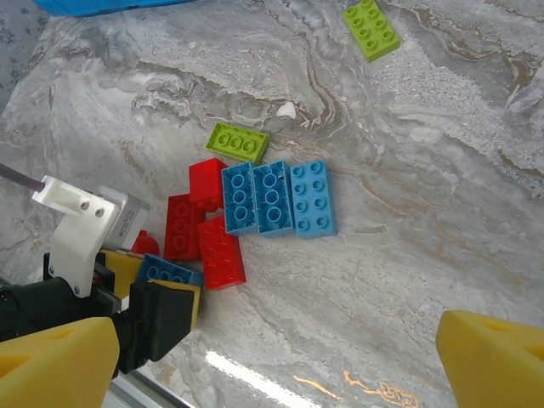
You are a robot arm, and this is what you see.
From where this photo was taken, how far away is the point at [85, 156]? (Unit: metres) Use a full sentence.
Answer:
The distance between the lens and the point at [85, 156] is 0.442 metres.
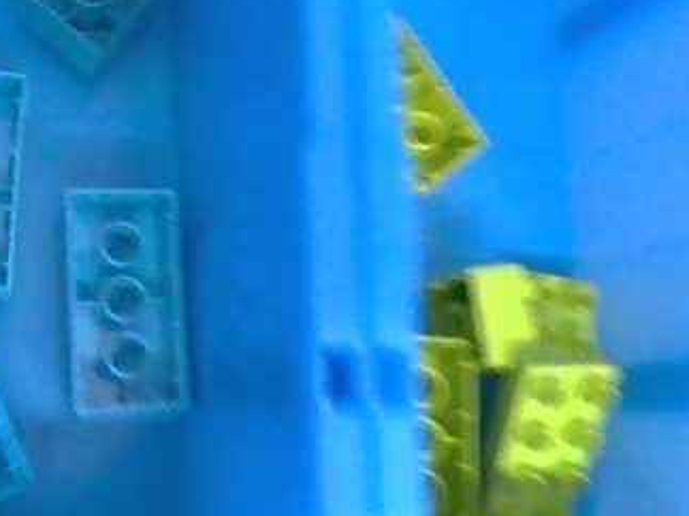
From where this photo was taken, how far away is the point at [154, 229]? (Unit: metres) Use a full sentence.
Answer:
The distance between the lens and the point at [154, 229] is 0.242 metres.
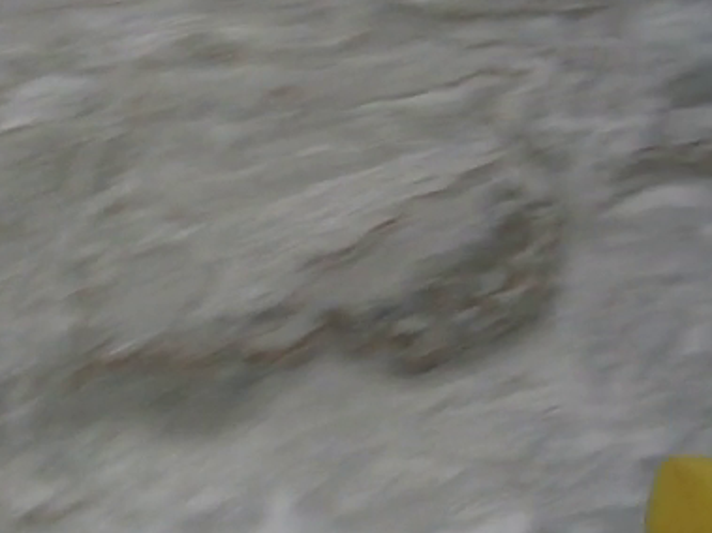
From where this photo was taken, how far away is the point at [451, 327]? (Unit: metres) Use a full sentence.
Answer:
The distance between the lens and the point at [451, 327] is 0.306 metres.
